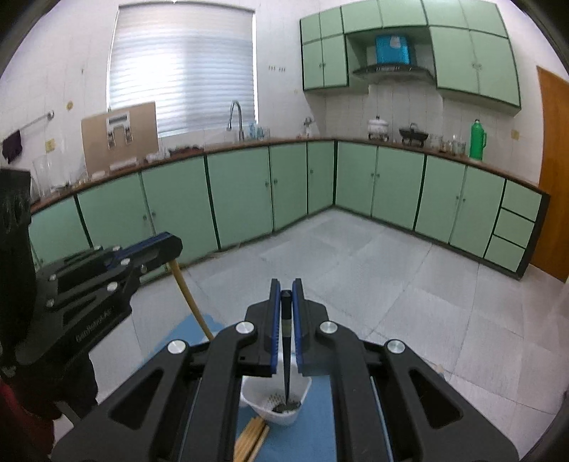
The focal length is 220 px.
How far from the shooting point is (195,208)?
4.319 ft

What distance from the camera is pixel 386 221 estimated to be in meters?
1.91

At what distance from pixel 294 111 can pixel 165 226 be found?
1.84 metres

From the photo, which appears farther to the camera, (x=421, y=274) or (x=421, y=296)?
(x=421, y=274)

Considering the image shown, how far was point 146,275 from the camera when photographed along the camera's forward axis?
1222mm

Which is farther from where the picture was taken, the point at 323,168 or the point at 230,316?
the point at 323,168

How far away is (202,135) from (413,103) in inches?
81.26

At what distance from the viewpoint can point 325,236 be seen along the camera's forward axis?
70.82 inches

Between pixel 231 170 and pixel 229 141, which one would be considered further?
pixel 229 141

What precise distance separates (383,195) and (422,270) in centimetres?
81.9

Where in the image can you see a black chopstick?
(286, 341)

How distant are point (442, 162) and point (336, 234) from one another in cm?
108.9

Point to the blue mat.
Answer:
(317, 419)

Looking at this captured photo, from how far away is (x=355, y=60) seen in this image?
165.6 centimetres

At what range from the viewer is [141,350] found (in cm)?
79.4

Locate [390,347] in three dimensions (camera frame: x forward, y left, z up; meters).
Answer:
(0.063, -0.037, -0.041)

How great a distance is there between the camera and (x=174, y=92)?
134.2 cm

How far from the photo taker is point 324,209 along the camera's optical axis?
7.598ft

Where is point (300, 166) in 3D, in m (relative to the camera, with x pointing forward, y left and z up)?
(1.798, -0.124, 0.561)
